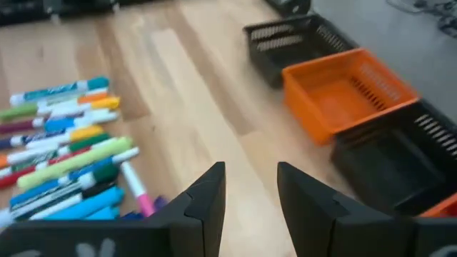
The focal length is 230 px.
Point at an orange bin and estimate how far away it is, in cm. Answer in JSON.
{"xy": [343, 89], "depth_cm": 37.8}
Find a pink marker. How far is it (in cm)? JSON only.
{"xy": [137, 188], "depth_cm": 25.9}
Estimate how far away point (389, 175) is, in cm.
30.0
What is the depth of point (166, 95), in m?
0.35
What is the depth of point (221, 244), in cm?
24.3
